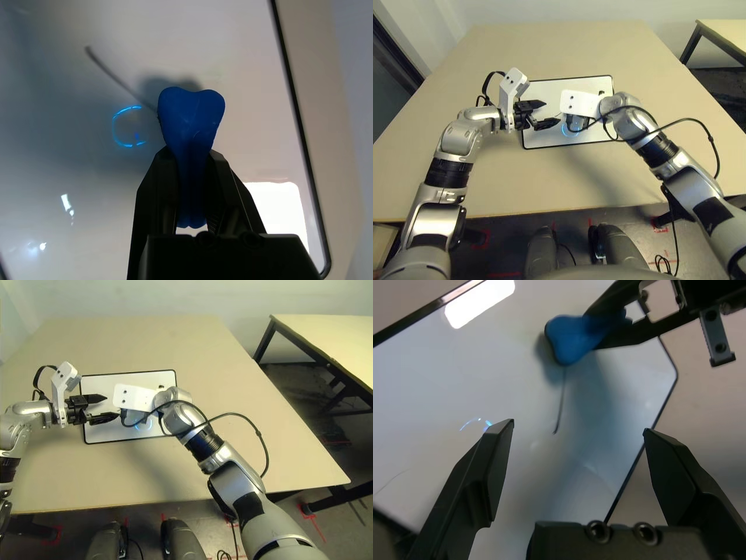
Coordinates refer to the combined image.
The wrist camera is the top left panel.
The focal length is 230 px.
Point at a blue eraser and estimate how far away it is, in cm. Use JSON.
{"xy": [192, 126], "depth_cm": 12.1}
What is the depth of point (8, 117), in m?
0.137
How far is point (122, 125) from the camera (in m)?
0.151
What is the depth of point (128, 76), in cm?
14.7
